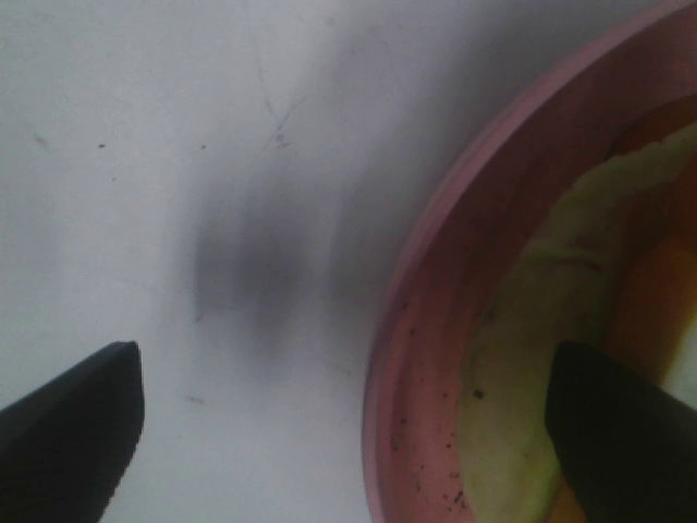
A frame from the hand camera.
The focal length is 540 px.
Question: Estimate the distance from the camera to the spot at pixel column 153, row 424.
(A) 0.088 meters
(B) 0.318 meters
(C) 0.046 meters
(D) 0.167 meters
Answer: D

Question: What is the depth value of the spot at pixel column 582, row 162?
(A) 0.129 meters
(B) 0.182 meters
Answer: A

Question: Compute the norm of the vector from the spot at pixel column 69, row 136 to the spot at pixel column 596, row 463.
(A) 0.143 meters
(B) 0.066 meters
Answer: A

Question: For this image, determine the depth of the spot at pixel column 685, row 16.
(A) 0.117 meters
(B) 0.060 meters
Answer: A

